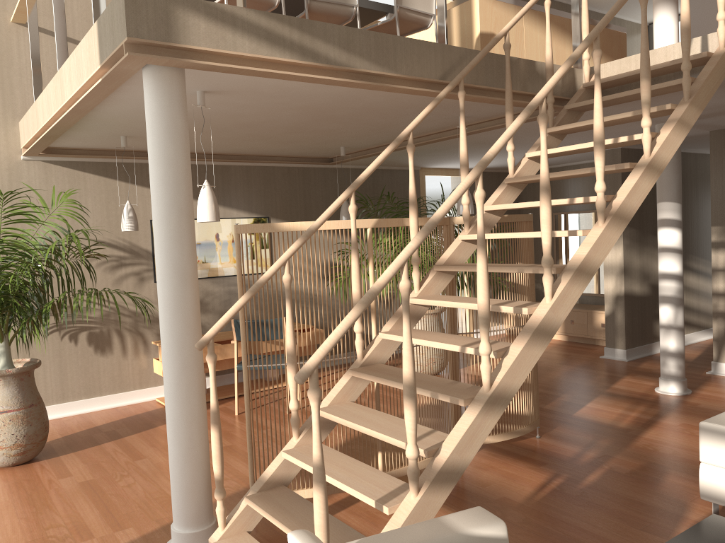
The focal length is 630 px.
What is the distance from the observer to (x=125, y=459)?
4.59 meters

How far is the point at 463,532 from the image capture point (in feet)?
6.68

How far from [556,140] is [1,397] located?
4267 mm

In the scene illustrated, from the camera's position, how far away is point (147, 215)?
6.26m

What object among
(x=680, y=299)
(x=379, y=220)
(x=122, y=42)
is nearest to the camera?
(x=122, y=42)

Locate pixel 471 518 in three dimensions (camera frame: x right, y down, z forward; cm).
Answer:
(37, 84, 212)

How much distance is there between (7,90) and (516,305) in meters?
4.96

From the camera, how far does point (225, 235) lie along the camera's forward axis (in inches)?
265

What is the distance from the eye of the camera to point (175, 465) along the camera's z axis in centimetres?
312

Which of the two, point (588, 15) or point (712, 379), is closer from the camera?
point (588, 15)

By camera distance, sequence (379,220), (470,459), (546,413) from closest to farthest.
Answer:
1. (470,459)
2. (379,220)
3. (546,413)

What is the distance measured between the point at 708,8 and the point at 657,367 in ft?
14.0

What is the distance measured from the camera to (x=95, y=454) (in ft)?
15.5

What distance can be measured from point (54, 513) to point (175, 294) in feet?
5.67

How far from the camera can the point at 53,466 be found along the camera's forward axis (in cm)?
451

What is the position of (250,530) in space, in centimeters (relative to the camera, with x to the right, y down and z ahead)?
(-54, 125, 302)

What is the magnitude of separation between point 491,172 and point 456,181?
693 mm

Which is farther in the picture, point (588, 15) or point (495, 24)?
point (495, 24)

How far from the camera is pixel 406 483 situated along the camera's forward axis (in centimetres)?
262

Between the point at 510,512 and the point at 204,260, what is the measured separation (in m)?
4.27

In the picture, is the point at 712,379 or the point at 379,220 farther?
the point at 712,379

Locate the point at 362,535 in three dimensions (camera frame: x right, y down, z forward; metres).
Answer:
(0.00, 1.07, 2.55)

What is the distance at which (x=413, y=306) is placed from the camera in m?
3.58
